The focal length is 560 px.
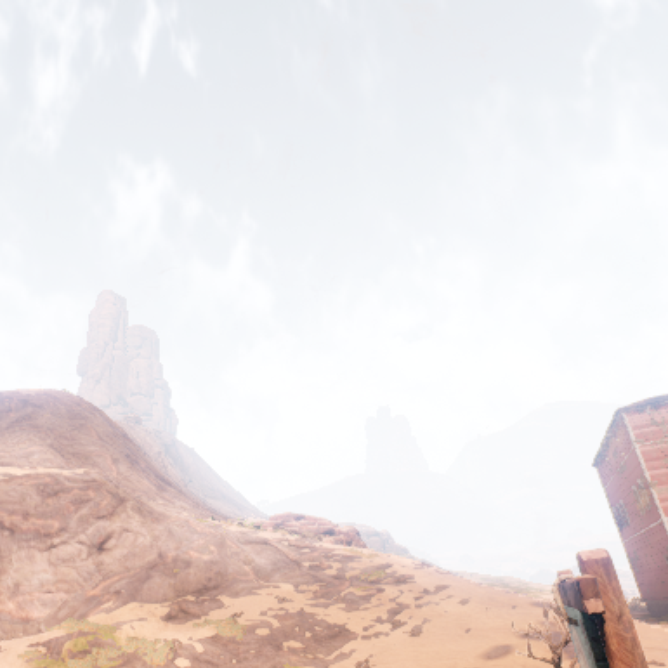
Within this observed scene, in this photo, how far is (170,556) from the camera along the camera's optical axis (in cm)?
2383

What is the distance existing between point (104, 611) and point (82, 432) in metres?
23.7

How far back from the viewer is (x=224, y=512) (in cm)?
6670

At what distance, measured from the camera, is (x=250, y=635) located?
17.7 meters

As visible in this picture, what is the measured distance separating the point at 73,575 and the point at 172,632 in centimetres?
695

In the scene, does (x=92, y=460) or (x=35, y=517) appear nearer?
(x=35, y=517)

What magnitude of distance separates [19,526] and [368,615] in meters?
15.2

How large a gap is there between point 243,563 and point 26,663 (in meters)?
11.0

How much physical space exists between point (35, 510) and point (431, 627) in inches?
691

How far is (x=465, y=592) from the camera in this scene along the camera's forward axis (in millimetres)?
22490

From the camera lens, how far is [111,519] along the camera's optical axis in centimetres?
2532

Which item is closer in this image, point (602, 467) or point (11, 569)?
point (11, 569)

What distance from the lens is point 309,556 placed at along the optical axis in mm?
26300

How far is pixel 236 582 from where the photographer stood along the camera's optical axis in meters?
22.5

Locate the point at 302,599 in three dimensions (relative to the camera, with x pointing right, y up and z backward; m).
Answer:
(-1.37, -10.77, -21.79)

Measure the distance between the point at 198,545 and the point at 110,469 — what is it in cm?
1595

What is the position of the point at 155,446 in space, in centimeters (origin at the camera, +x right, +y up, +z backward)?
(-2291, -1462, -6764)

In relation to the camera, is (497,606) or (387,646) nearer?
(387,646)

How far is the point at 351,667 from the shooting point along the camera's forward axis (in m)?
16.8

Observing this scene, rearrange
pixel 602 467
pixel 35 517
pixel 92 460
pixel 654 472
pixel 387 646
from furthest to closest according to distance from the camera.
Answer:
pixel 602 467, pixel 92 460, pixel 654 472, pixel 35 517, pixel 387 646

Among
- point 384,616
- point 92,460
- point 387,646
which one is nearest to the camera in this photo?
point 387,646

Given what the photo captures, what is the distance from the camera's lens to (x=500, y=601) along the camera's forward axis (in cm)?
2152

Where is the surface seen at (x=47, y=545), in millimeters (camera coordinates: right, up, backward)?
(-12523, -9315, -22631)
